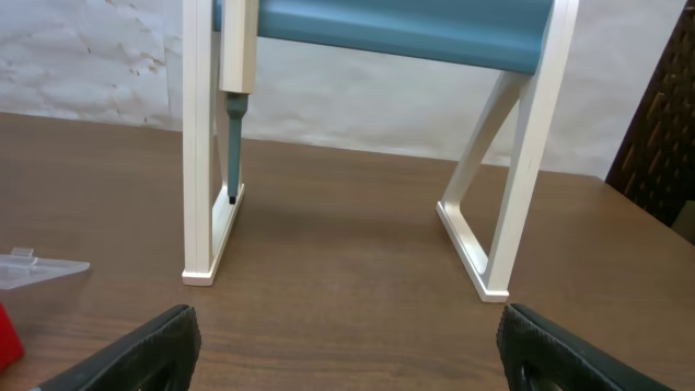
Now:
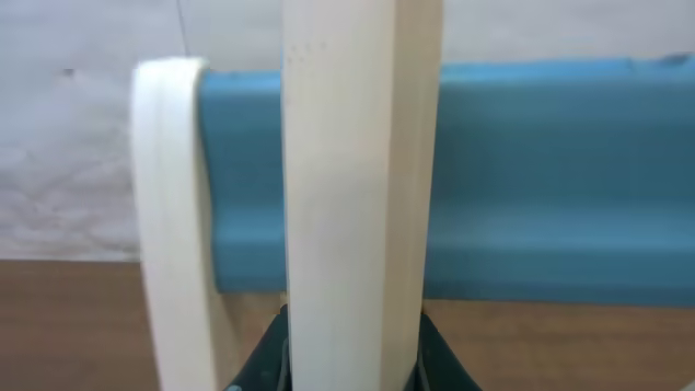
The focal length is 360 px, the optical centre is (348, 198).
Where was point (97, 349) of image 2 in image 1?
[68, 159]
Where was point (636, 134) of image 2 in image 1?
out of view
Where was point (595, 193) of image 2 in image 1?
out of view
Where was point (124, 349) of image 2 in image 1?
[91, 162]
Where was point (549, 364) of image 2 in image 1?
[394, 190]
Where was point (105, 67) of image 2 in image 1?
out of view
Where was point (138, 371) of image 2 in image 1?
[107, 172]
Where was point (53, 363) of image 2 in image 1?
[30, 162]
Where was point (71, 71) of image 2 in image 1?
out of view
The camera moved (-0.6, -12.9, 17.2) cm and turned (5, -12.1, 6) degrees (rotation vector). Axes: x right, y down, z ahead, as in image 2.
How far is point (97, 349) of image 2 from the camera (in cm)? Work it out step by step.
Same point in image 1: (68, 159)
Lens distortion: small
Without the rotation = (68, 159) rotated by (-5, 12.1, -6) degrees = (174, 216)
Parallax in y = 216 − 349 = -133 px
Pixels from centre = 216 − 198 = 18 px
Depth = (focal length × move down − pixels from centre × move ahead) / parallax = (360 × (-12.9) − 18 × 17.2) / (-133) = (-4644 − 309.6) / (-133) = -4953.6 / (-133) = 37.2 cm
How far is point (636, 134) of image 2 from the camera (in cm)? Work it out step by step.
Same point in image 1: out of view, so can't triangulate
Depth ≈ 7.3 cm
